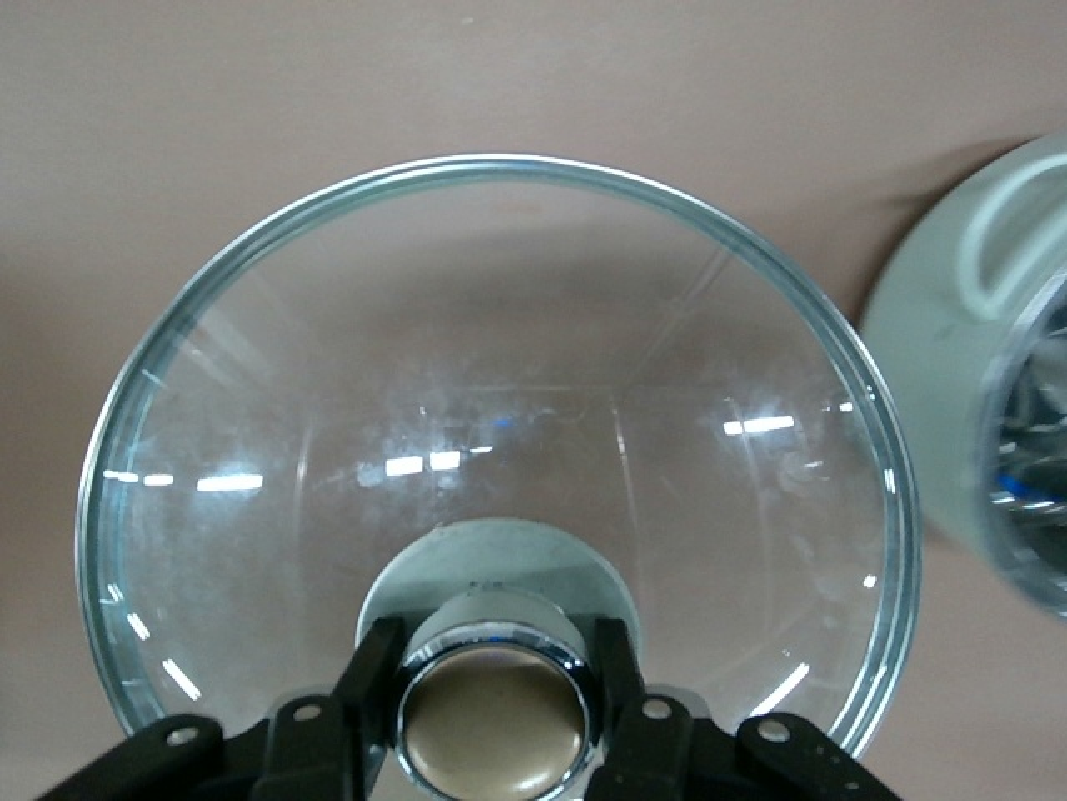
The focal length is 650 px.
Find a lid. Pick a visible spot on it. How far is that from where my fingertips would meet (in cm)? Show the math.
Where the fingertips would meet: pixel (498, 652), depth: about 16.4 cm
Lid: pixel (264, 418), depth: about 30.7 cm
Ahead = object depth - fingertip depth = 30.7 - 16.4 = 14.3 cm
Right of the fingertips: about -12.0 cm
Down from the fingertips: about -5.7 cm
Straight-line distance = sqrt(ahead^2 + right^2 + down^2) = sqrt(14.3^2 + (-12.0)^2 + (-5.7)^2) = 19.5 cm
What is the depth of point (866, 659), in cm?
20.3
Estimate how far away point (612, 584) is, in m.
0.16
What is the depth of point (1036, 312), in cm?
26.2
